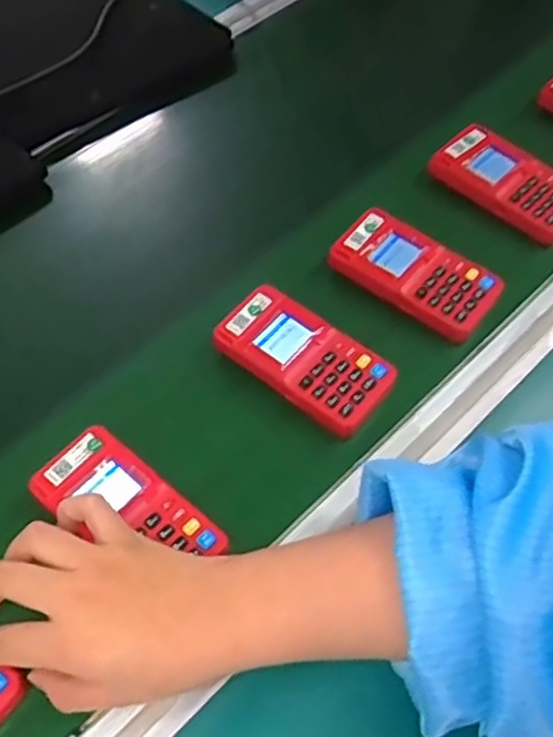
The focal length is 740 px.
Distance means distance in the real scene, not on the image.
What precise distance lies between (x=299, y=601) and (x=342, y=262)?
293mm

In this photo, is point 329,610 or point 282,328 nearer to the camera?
point 329,610

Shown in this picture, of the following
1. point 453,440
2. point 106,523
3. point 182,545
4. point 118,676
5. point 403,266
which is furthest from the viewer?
point 403,266

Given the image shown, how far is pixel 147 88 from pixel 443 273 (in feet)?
1.119

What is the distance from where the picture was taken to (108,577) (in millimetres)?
368

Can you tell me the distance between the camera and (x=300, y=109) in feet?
2.558

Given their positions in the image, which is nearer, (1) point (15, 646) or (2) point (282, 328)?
(1) point (15, 646)

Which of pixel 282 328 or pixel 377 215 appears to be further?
pixel 377 215

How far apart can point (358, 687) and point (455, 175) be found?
430 mm

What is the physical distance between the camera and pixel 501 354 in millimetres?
541

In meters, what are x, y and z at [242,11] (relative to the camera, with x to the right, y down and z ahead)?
(-0.037, -0.378, 0.804)

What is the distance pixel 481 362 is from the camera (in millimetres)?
527

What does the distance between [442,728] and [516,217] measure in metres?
0.401

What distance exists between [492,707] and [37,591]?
0.760 ft

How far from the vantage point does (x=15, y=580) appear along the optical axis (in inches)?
14.33

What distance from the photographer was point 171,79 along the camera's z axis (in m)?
0.709

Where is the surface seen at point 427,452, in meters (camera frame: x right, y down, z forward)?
(0.101, 0.056, 0.495)

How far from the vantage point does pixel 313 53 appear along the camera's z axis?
56.64 inches

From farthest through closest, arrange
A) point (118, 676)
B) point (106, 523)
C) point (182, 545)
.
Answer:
1. point (182, 545)
2. point (106, 523)
3. point (118, 676)

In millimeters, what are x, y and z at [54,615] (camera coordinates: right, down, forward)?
(-112, 125, 361)

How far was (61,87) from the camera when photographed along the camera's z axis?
0.688 metres

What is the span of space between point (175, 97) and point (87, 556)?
493 millimetres

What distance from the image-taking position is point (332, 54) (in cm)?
143.6
